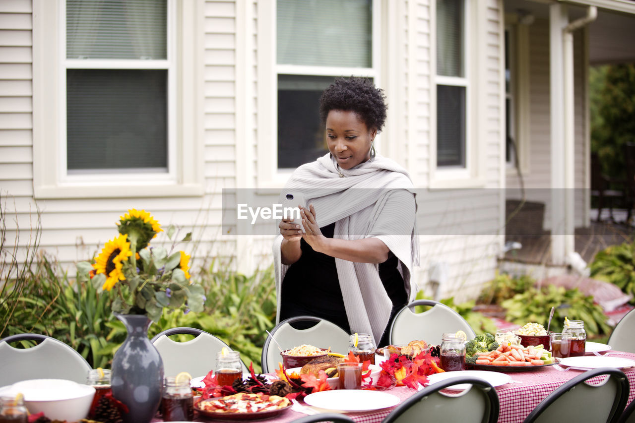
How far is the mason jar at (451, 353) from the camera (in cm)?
259.2
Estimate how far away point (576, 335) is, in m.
2.92
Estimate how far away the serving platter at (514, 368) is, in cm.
264.5
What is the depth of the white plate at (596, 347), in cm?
312.7
